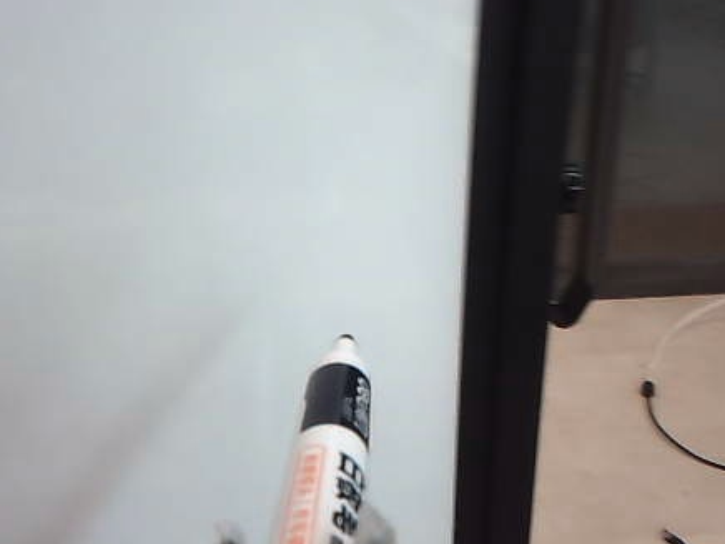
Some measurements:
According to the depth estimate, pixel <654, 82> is 191.2 cm from the camera.
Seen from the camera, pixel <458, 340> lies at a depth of 34.0 cm.
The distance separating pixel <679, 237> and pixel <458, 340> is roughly 196.7 cm.
